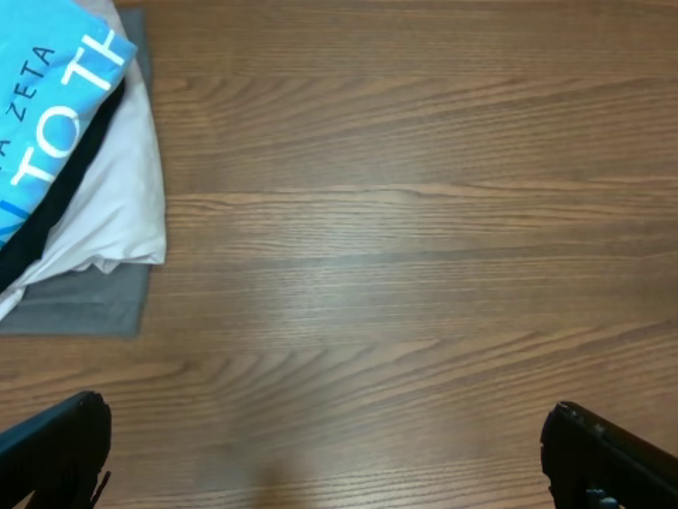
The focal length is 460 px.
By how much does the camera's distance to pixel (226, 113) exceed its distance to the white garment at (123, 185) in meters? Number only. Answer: 0.079
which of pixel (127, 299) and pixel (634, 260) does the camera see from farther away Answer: pixel (634, 260)
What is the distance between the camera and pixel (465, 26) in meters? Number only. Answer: 0.522
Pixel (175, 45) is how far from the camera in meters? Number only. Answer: 0.470
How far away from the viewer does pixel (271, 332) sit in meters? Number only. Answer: 0.448
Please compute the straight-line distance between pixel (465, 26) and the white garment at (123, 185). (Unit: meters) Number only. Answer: 0.407
